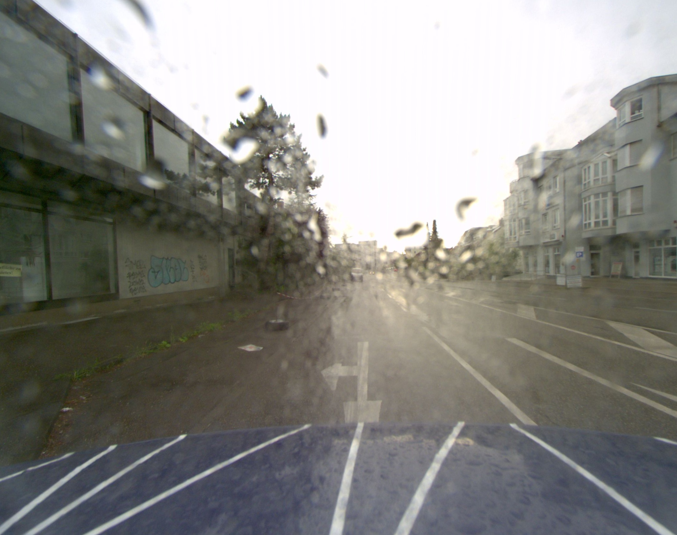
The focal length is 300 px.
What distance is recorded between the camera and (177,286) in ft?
45.4

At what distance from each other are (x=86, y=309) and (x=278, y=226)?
13437mm

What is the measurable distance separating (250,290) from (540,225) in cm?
2715

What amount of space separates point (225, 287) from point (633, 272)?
2749 centimetres

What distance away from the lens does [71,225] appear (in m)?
11.1

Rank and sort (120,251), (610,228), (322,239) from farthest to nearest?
1. (322,239)
2. (610,228)
3. (120,251)

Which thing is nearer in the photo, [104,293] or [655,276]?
[104,293]

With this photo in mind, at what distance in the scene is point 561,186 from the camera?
23.0 m

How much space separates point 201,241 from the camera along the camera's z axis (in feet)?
52.2

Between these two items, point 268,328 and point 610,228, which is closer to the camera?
point 268,328

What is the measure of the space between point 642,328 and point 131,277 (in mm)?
15604

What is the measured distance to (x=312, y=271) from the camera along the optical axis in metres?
34.0

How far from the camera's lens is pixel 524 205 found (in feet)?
93.0

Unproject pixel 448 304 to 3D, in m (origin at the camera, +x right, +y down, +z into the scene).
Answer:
(5.07, 1.67, 13.14)

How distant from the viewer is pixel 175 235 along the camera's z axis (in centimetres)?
1388

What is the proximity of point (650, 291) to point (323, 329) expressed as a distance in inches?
651

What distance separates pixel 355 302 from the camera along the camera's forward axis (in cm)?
1553

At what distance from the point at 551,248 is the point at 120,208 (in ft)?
98.3

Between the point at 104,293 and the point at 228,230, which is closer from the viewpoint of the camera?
the point at 104,293

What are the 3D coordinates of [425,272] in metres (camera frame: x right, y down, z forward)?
(19.45, 1.18, 64.23)

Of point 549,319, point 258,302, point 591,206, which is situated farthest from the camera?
point 591,206

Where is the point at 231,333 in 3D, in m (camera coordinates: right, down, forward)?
(-2.91, 1.83, 8.43)

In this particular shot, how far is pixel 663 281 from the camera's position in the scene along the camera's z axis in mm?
16536
